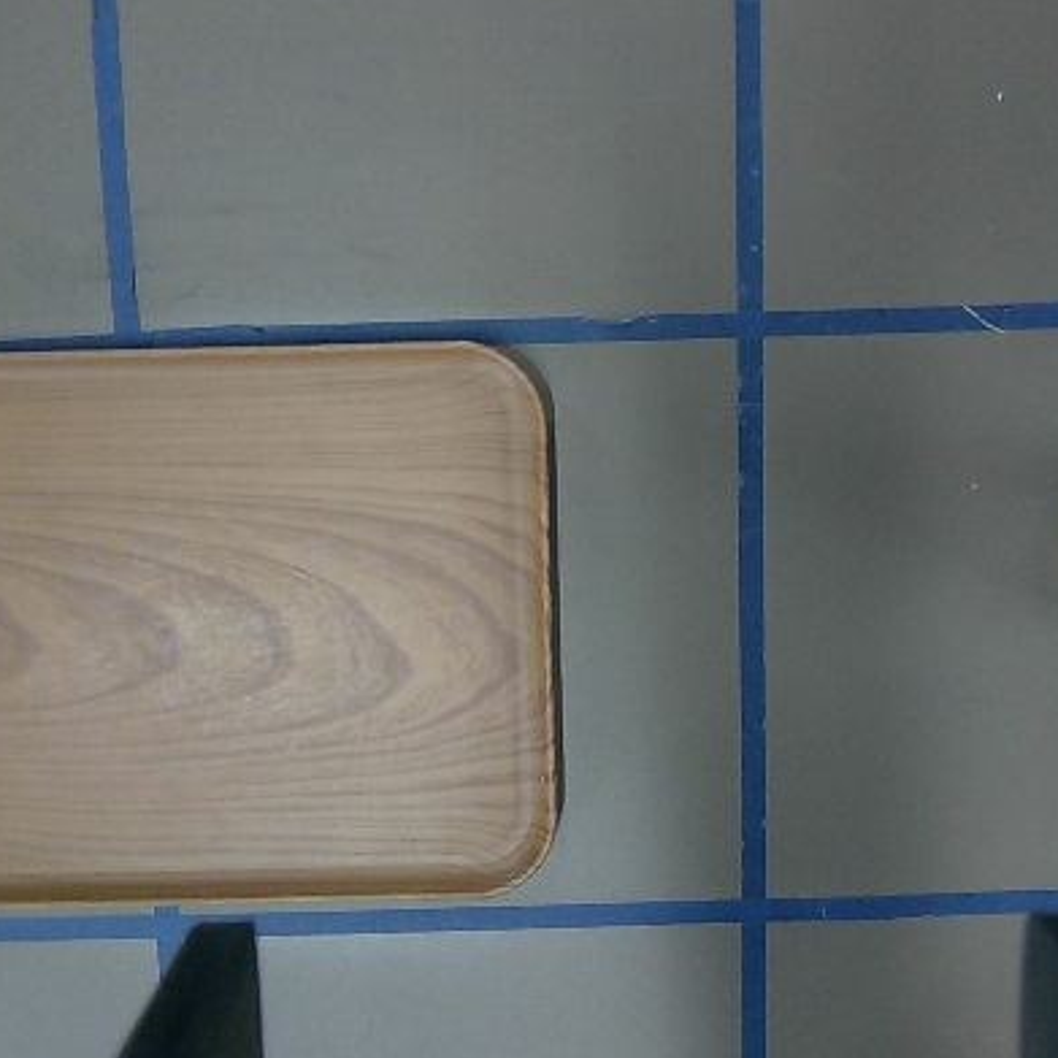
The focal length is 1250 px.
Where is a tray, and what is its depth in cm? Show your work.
Location: (139, 623)
Opposite edges: (148, 353), (160, 899)
Size in pixels = √((160 − 148)² + (899 − 353)²) = 546 px
Real size ≈ 22.5 cm
Depth = focal length × real size / size in pixels = 1250 × 22.5 / 546 = 51.5 cm
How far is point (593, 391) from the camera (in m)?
0.494
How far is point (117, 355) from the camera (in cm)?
49.1
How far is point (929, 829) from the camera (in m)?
0.517
